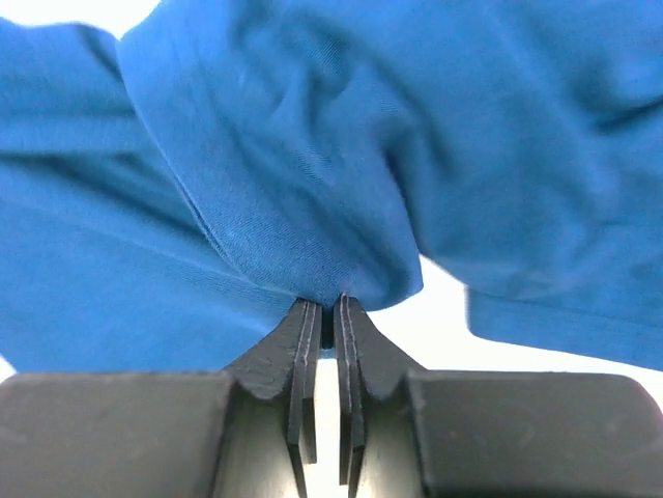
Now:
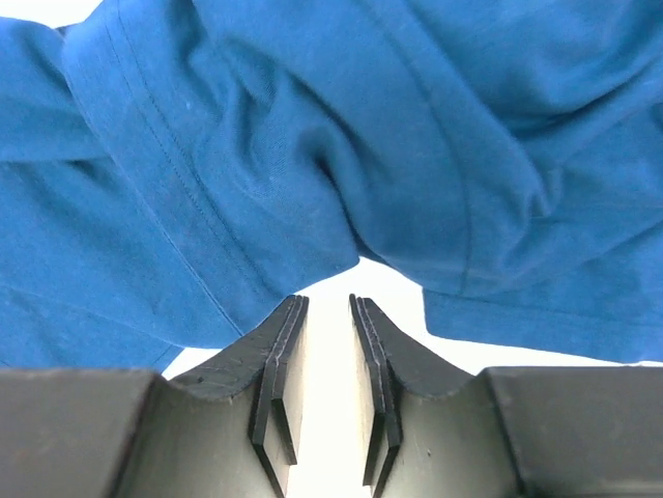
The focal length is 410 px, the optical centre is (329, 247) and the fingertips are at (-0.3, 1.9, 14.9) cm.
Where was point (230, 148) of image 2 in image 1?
[290, 131]
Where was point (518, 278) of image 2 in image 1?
[571, 281]
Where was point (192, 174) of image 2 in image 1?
[246, 162]
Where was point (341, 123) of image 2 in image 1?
[412, 110]
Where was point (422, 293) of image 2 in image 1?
[468, 294]
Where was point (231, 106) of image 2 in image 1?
[294, 84]
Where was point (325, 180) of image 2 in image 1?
[391, 171]
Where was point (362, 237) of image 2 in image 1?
[423, 234]
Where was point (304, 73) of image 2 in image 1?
[382, 50]
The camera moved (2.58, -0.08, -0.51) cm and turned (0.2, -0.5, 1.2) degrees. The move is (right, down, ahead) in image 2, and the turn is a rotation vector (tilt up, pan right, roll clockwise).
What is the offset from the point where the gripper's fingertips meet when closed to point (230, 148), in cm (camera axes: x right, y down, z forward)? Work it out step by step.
In image 1: (290, 131)
Lens distortion: small
With the camera's turn undone = (290, 131) rotated by (-0.2, 0.5, -1.2) degrees = (291, 133)
Shift in x = 291 - 230 = 61 px
Pixels from centre = 291 - 329 = -38 px
Depth = (focal length × move right - pixels from centre × move ahead) / shift = (410 × 2.58 - (-38) × (-0.51)) / 61 = (1057.8 - 19.38) / 61 = 1038.42 / 61 = 17.0 cm
Right of the camera = (x - centre x) × depth / focal length = (230 - 329) × 17.0 / 410 = -4.1 cm
Down from the camera = (y - centre y) × depth / focal length = (148 - 247) × 17.0 / 410 = -4.1 cm
Offset = (right, down, depth) - fingertips = (-4.1, -4.1, 17.0) - (-0.3, 1.9, 14.9) = (-3.8, -6.0, 2.1) cm
Would the fingertips close on that exact spot? no
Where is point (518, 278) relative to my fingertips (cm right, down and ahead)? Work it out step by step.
In image 1: (571, 281)
Lens distortion: small
With the camera's turn undone = (571, 281) rotated by (-0.2, 0.5, -1.2) degrees = (577, 277)
Shift in x = 577 - 518 = 59 px
Pixels from centre = 577 - 329 = 248 px
Depth = (focal length × move right - pixels from centre × move ahead) / shift = (410 × 2.58 - 248 × (-0.51)) / 59 = (1057.8 - (-126.48)) / 59 = 1184.28 / 59 = 20.1 cm
Right of the camera = (x - centre x) × depth / focal length = (518 - 329) × 20.1 / 410 = 9.3 cm
Down from the camera = (y - centre y) × depth / focal length = (278 - 247) × 20.1 / 410 = 1.5 cm
Offset = (right, down, depth) - fingertips = (9.3, 1.5, 20.1) - (-0.3, 1.9, 14.9) = (9.6, -0.4, 5.2) cm
Would the fingertips close on that exact spot? no
